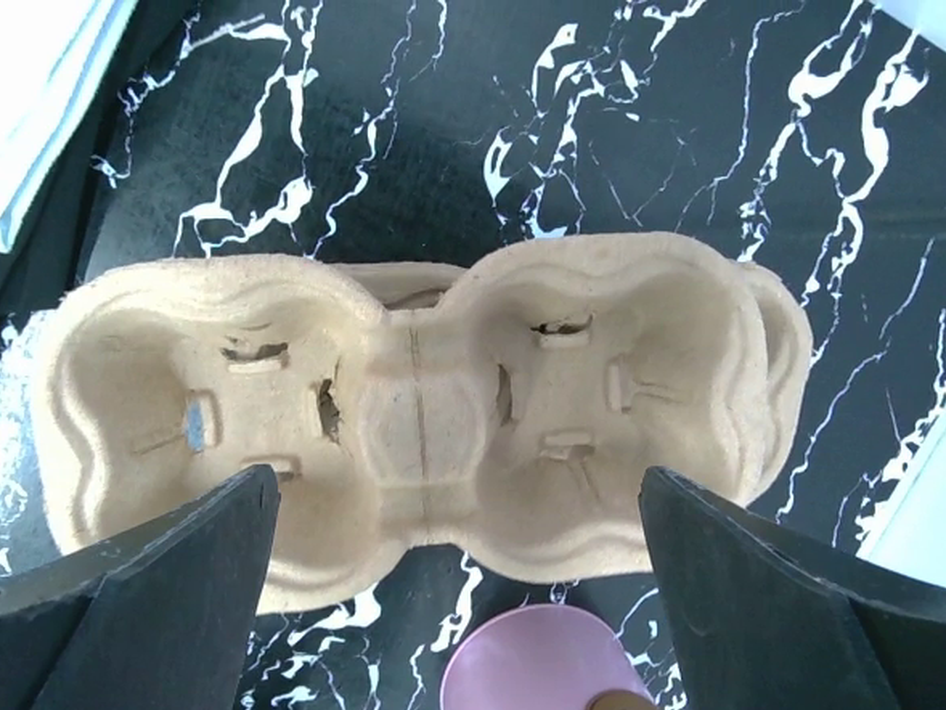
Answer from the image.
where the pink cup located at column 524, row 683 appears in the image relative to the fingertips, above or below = below
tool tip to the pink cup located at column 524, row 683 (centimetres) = 18
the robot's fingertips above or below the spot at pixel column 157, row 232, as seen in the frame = below
